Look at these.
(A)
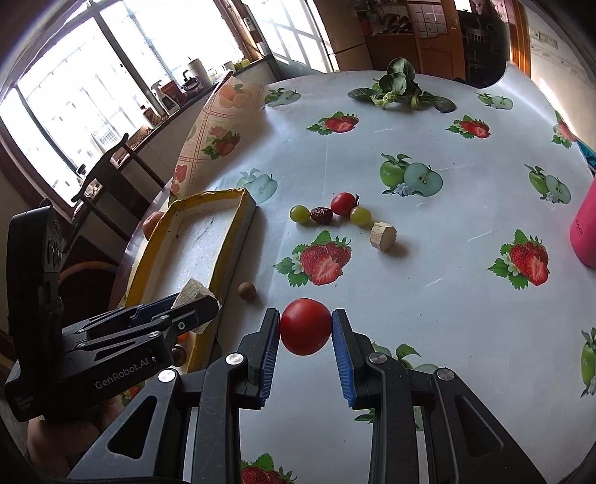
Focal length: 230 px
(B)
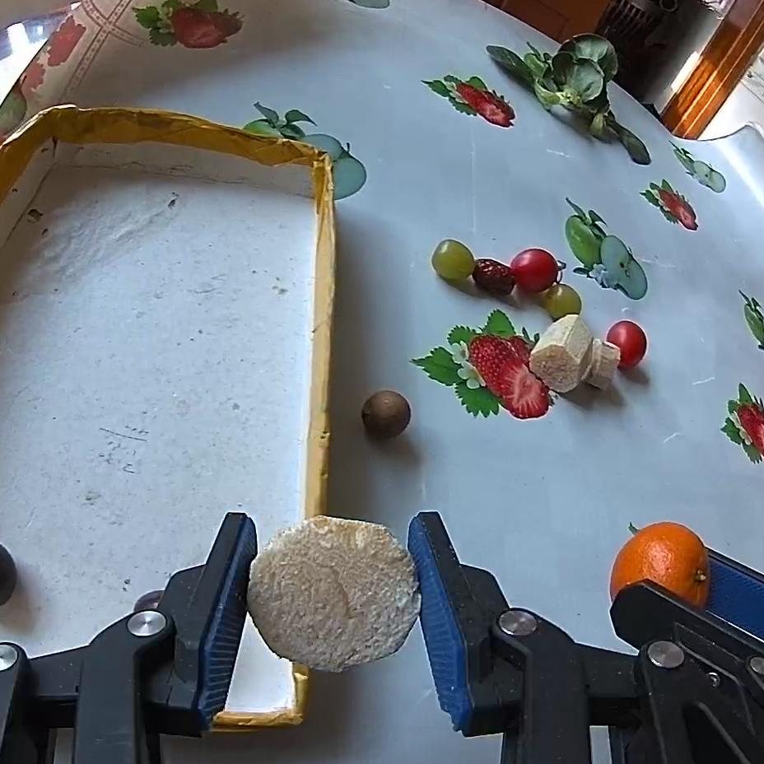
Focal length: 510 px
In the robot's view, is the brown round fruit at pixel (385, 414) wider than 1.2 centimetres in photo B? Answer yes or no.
yes
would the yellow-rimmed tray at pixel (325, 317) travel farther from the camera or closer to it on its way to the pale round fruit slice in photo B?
closer
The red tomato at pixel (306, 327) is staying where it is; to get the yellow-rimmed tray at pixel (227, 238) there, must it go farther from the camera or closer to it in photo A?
closer
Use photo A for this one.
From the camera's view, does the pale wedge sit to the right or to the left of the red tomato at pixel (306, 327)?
left
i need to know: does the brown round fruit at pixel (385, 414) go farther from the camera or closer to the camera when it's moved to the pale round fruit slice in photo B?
closer
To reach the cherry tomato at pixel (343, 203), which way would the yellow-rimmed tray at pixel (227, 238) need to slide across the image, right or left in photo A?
right
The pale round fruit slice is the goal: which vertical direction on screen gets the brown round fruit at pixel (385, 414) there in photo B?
down
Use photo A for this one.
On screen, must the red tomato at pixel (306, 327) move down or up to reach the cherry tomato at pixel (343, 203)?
up
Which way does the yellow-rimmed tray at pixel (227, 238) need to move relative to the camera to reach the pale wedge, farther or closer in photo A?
closer
